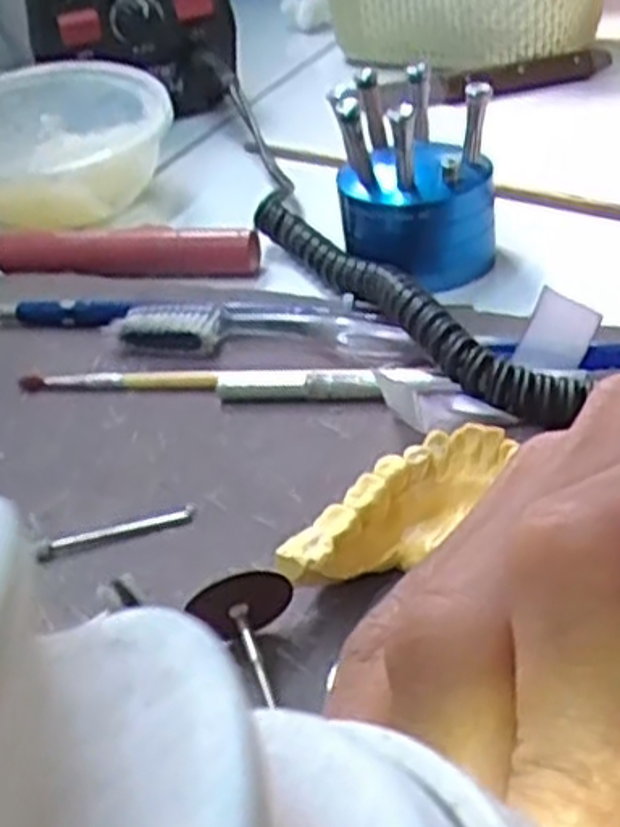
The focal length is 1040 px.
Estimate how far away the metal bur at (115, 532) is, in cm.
27.8
